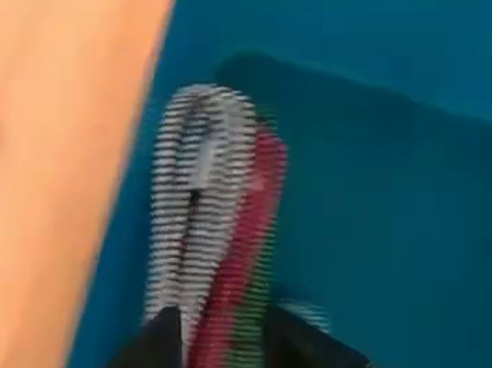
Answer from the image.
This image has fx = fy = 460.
TCP vertical move in camera frame for the blue bin at x=449, y=95:
Up.
sideways alignment to the blue bin at x=449, y=95:
Right: 4 in.
jaw tips to the blue bin at x=449, y=95 forward along the gripper's pointing direction:
4 in.
